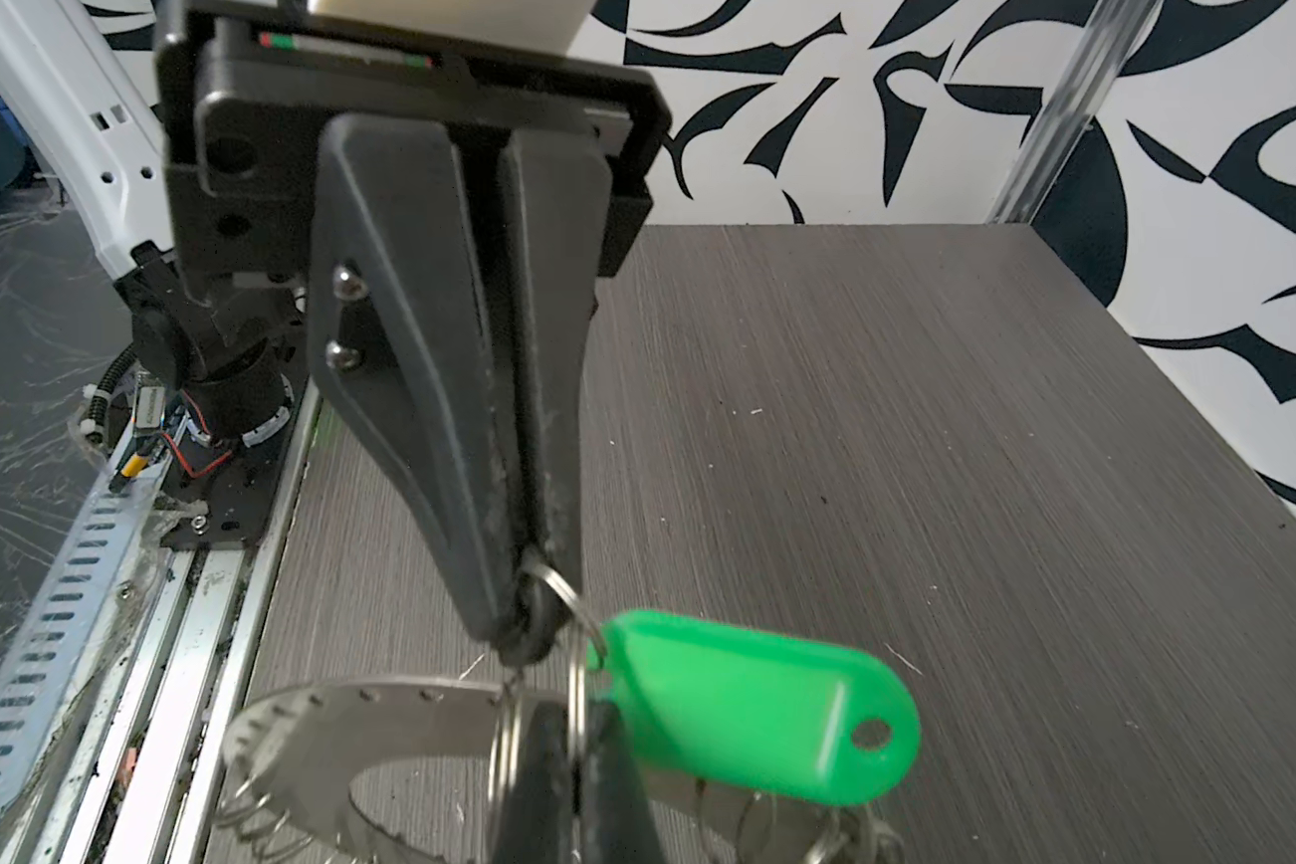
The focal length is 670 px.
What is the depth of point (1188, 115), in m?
0.59
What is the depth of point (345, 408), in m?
0.14
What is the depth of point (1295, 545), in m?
0.46
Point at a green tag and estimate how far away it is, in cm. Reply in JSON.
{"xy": [748, 709], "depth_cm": 9.2}
